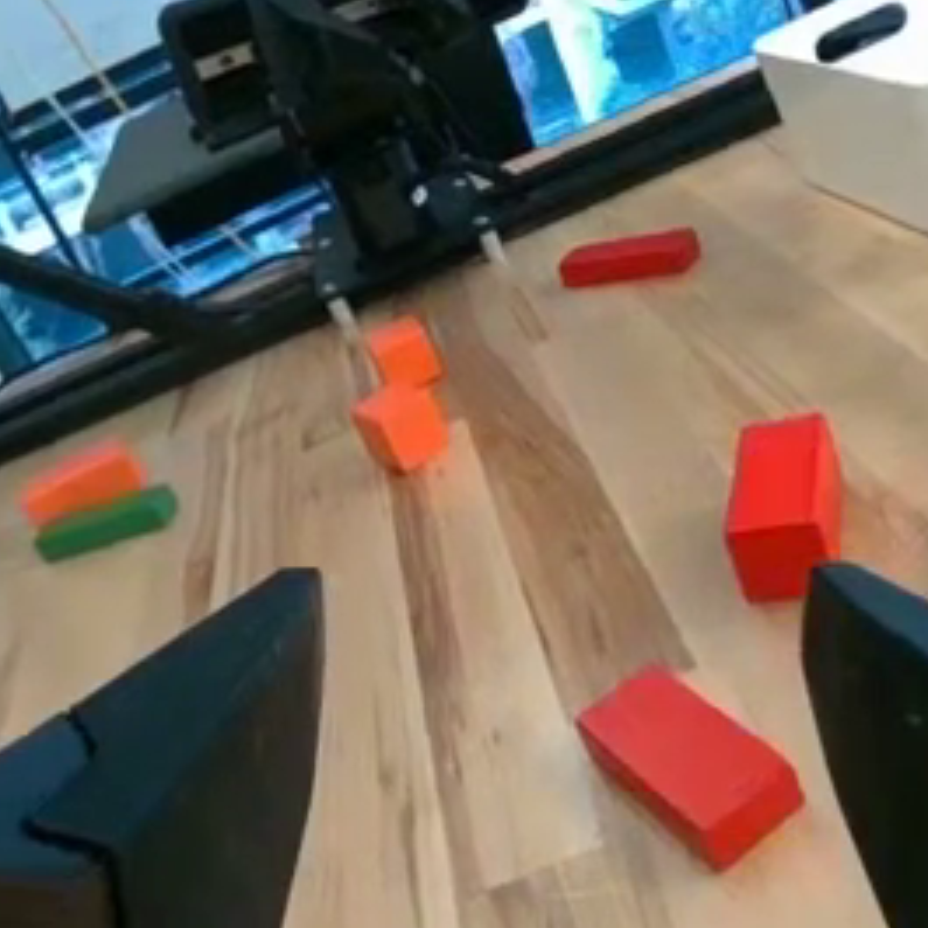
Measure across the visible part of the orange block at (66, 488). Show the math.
True span: about 6.3 cm
Opposite edges: (23, 506), (133, 462)
Span in the image = sqrt((133 - 23)^2 + (506 - 462)^2) = 118 px
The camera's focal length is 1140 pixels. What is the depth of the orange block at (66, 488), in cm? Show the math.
Distance = focal length * true span / span in the image = 1140 * 6.3 / 118 = 60.9 cm
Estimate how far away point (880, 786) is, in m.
0.090
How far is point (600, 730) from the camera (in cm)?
32.2
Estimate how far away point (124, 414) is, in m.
0.757
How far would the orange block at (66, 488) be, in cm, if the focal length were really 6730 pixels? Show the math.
Distance = focal length * true span / span in the image = 6730 * 6.3 / 118 = 359.3 cm
